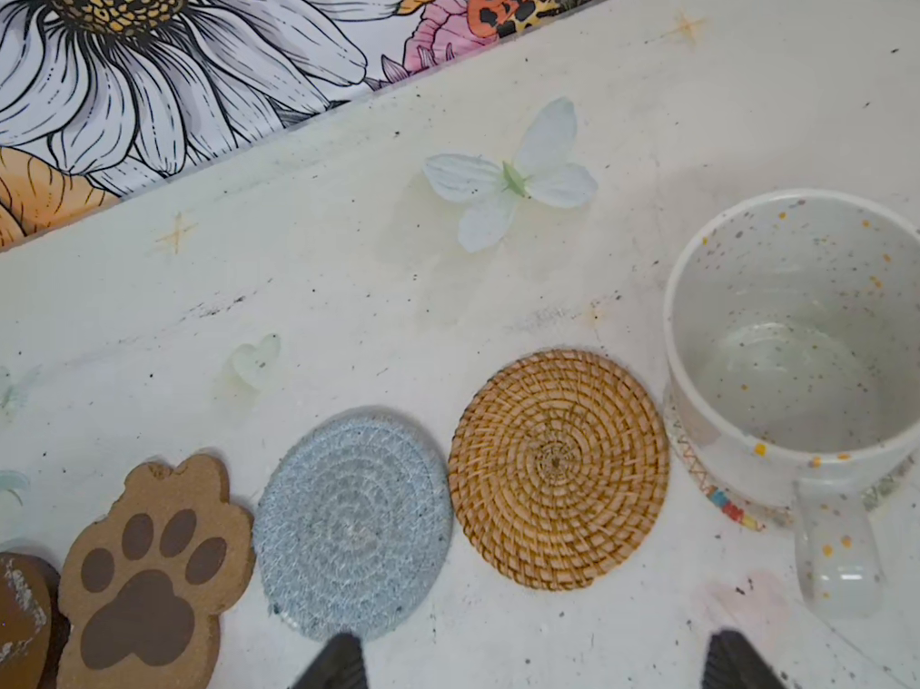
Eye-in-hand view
> What lateral direction in this image must the grey-blue woven round coaster seen at column 353, row 525 travel to become aligned with the gripper?
right
> Looking at this image, which object is farther from the gripper's fingertips: the speckled white mug or the tan cork paw-shaped coaster seen at column 160, row 566?
the tan cork paw-shaped coaster
> Which direction, right or left, would a robot push the speckled white mug to get it to the tan rattan round coaster seen at column 559, row 464?
left
> Can you tell me whether moving the gripper 11 centimeters forward would leave its fingertips short of the tan rattan round coaster seen at column 559, row 464? True or false?
true
> For moving the speckled white mug to the tan rattan round coaster seen at column 559, row 464, state the direction in the image: up or down.
down
> Up or down in the image: which way must the grey-blue woven round coaster seen at column 353, row 525 move to reach the speckled white mug?
up
